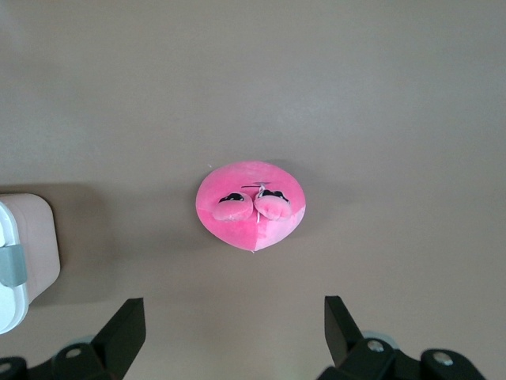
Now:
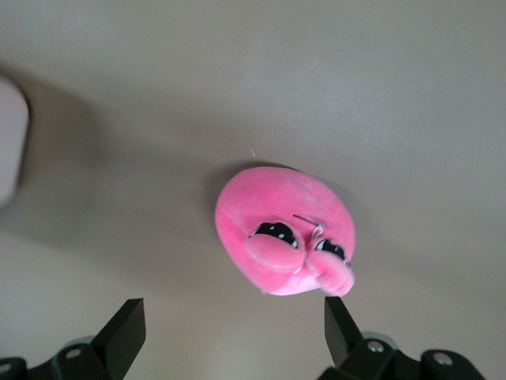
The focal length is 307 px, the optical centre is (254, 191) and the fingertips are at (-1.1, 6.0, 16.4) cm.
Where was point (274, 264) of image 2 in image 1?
[229, 214]
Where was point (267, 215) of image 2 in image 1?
[224, 194]
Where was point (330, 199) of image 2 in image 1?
[266, 168]
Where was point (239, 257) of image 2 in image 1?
[221, 232]
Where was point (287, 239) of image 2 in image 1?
[236, 199]
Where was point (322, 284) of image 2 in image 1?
[270, 216]
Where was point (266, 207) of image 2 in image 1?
[222, 190]
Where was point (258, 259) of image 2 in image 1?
[221, 218]
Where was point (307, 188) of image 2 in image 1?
[247, 167]
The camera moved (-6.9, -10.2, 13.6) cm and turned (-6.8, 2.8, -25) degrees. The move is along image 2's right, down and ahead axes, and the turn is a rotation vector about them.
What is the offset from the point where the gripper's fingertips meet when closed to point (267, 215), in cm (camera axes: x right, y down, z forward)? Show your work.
Same point in image 1: (224, 194)
Lens distortion: small
With the camera's turn undone = (224, 194) rotated by (6.8, -2.8, 25) degrees = (218, 142)
Shift in y = 142 − 215 = -73 px
Pixels from centre = 142 − 191 = -49 px
Depth = (focal length × move down − pixels from centre × move ahead) / shift = (307 × (-10.2) − (-49) × 13.6) / (-73) = (-3131.4 − (-666.4)) / (-73) = -2465 / (-73) = 33.8 cm
Right of the camera = (x − centre x) × depth / focal length = (267 − 254) × 33.8 / 307 = 1.4 cm
Down from the camera = (y − centre y) × depth / focal length = (215 − 191) × 33.8 / 307 = 2.6 cm
From the fingertips = (right, down, depth) − fingertips = (1.4, 2.6, 33.8) − (-1.1, 6.0, 16.4) = (2.5, -3.4, 17.4) cm
Between the fingers? no
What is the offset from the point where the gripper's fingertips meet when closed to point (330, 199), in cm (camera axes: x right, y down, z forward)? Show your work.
Same point in image 1: (266, 168)
Lens distortion: small
With the camera's turn undone = (266, 168) rotated by (6.8, -2.8, 25) degrees = (268, 136)
Shift in y = 136 − 199 = -63 px
Pixels from centre = 136 − 191 = -55 px
Depth = (focal length × move down − pixels from centre × move ahead) / shift = (307 × (-10.2) − (-55) × 13.6) / (-63) = (-3131.4 − (-748)) / (-63) = -2383.4 / (-63) = 37.8 cm
Right of the camera = (x − centre x) × depth / focal length = (330 − 254) × 37.8 / 307 = 9.4 cm
Down from the camera = (y − centre y) × depth / focal length = (199 − 191) × 37.8 / 307 = 1.0 cm
From the fingertips = (right, down, depth) − fingertips = (9.4, 1.0, 37.8) − (-1.1, 6.0, 16.4) = (10.5, -5.0, 21.4) cm
Between the fingers? no
